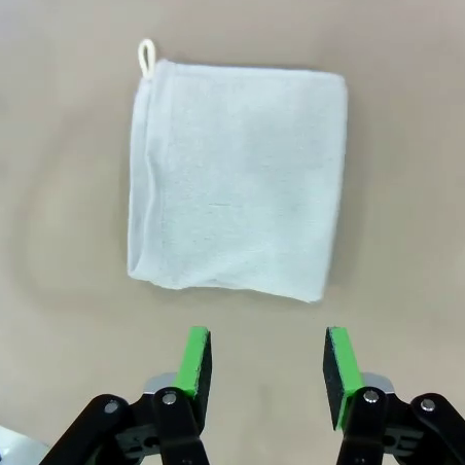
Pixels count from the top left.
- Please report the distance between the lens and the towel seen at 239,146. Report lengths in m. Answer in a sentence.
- In camera coordinates, the towel seen at 239,146 has a depth of 0.301 m.
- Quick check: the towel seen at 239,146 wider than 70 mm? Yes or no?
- yes
